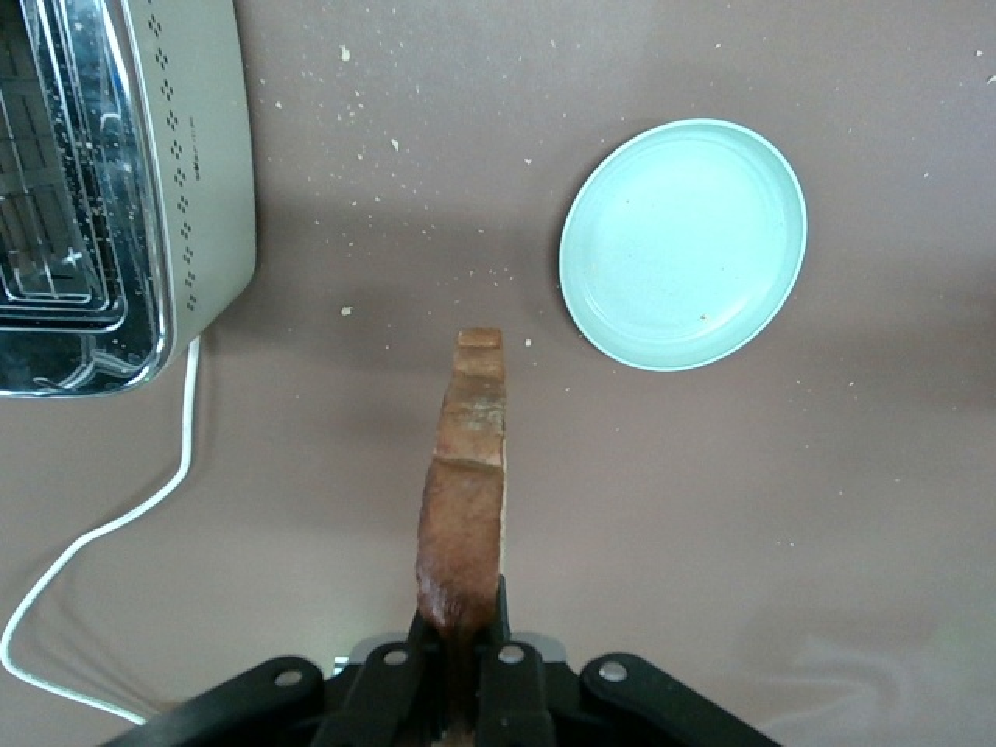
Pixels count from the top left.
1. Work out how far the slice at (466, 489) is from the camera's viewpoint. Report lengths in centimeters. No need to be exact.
13 cm
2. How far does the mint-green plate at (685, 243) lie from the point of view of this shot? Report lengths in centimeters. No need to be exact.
49 cm
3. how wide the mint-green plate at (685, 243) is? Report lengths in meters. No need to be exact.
0.20 m
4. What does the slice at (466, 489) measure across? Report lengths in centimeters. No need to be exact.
2 cm
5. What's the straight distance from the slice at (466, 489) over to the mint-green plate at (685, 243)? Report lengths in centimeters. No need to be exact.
41 cm
